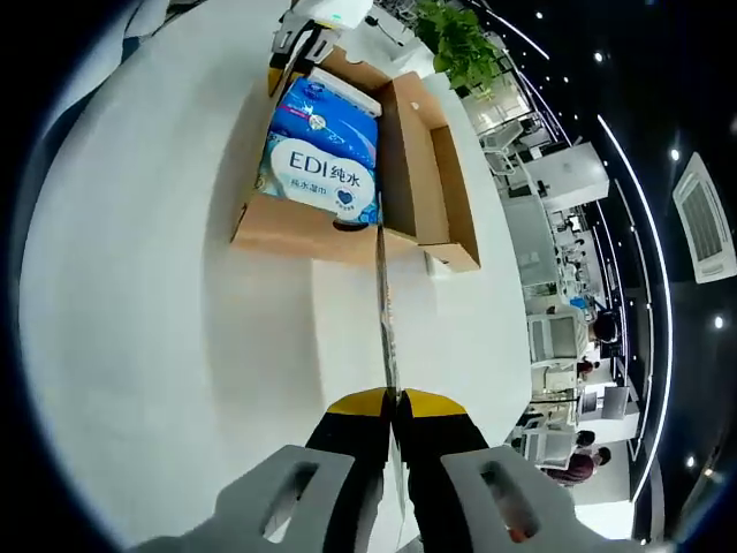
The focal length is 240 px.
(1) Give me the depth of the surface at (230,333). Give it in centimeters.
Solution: 17.4 cm
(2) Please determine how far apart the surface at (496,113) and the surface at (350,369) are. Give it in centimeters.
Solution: 569.9 cm
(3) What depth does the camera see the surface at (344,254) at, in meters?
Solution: 0.240 m
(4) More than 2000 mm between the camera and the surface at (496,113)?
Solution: yes
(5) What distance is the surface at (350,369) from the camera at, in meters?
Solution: 0.251 m
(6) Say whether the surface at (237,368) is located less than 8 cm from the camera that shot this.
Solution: no
